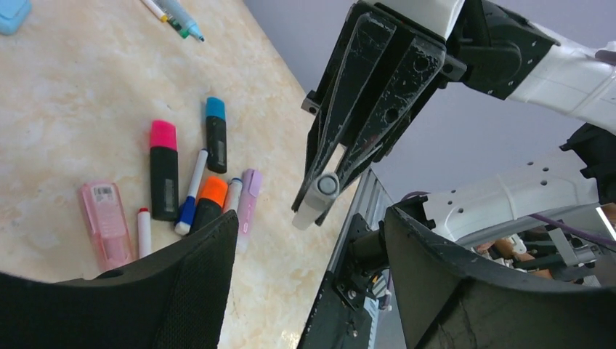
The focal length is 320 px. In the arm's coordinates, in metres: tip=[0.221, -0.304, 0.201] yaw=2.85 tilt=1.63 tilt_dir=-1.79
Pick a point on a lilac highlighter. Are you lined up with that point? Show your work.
Lilac highlighter: at (250, 177)
Spot straight below the gripper: (128, 316)
Error right in the image: about 0.070 m
Error up in the image: about 0.191 m
Image right, in the arm's axes = (cos(yaw), sin(yaw)) = (cos(2.85), sin(2.85)) = (-0.958, 0.287)
Image up, in the arm's axes = (-sin(yaw), cos(yaw)) = (-0.287, -0.958)
Move = error right * image right + error up * image up = 0.070 * (-0.958, 0.287) + 0.191 * (-0.287, -0.958) = (-0.122, -0.163) m
Target = tip + move = (0.221, -0.304) + (-0.122, -0.163) = (0.099, -0.467) m
Distance to move = sqrt((-0.122)^2 + (-0.163)^2) = 0.204 m
Lined up (within 0.02 m)? 0.204 >= 0.02, so no
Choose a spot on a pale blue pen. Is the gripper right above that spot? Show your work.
Pale blue pen: at (195, 32)
Spot straight below the gripper: (128, 316)
Error right in the image: about -0.077 m, after correcting for the viewing angle (in raw pixels, the point is right of the landing spot)
Error up in the image: about 0.376 m
Image right, in the arm's axes = (cos(yaw), sin(yaw)) = (cos(2.85), sin(2.85)) = (-0.958, 0.287)
Image up, in the arm's axes = (-sin(yaw), cos(yaw)) = (-0.287, -0.958)
Move = error right * image right + error up * image up = -0.077 * (-0.958, 0.287) + 0.376 * (-0.287, -0.958) = (-0.034, -0.382) m
Target = tip + move = (0.221, -0.304) + (-0.034, -0.382) = (0.187, -0.686) m
Distance to move = sqrt((-0.034)^2 + (-0.382)^2) = 0.384 m
Lined up (within 0.02 m)? 0.384 >= 0.02, so no
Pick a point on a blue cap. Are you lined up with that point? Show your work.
Blue cap: at (214, 105)
Spot straight below the gripper: (128, 316)
Error right in the image: about -0.010 m, after correcting for the viewing angle (in raw pixels, the point is right of the landing spot)
Error up in the image: about 0.259 m
Image right, in the arm's axes = (cos(yaw), sin(yaw)) = (cos(2.85), sin(2.85)) = (-0.958, 0.287)
Image up, in the arm's axes = (-sin(yaw), cos(yaw)) = (-0.287, -0.958)
Move = error right * image right + error up * image up = -0.010 * (-0.958, 0.287) + 0.259 * (-0.287, -0.958) = (-0.065, -0.251) m
Target = tip + move = (0.221, -0.304) + (-0.065, -0.251) = (0.156, -0.555) m
Distance to move = sqrt((-0.065)^2 + (-0.251)^2) = 0.259 m
Lined up (within 0.02 m)? 0.259 >= 0.02, so no
